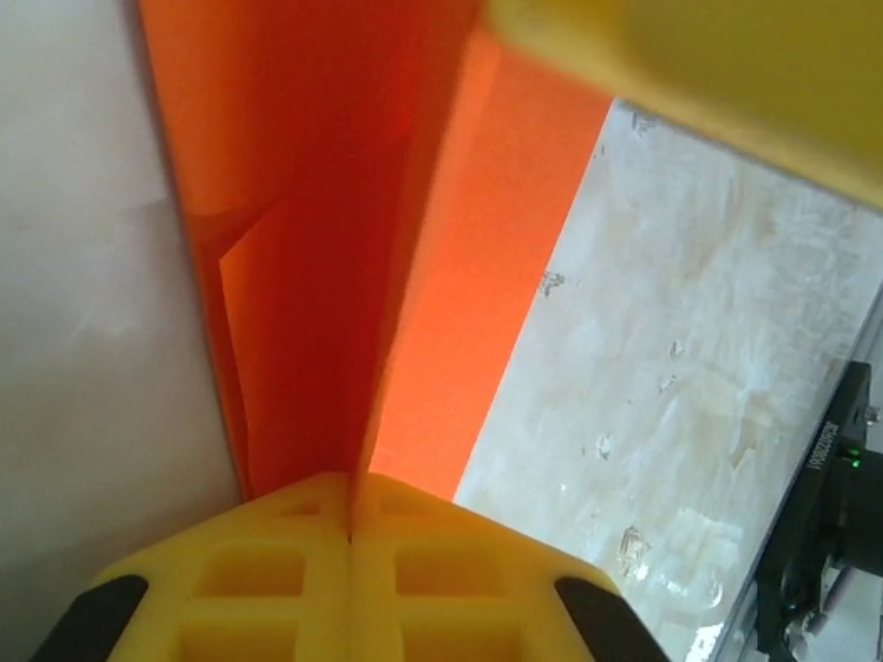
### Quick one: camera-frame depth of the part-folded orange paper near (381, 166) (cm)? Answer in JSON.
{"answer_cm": 8.9}

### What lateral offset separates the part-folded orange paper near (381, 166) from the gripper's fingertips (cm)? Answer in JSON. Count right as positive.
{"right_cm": 0.4}

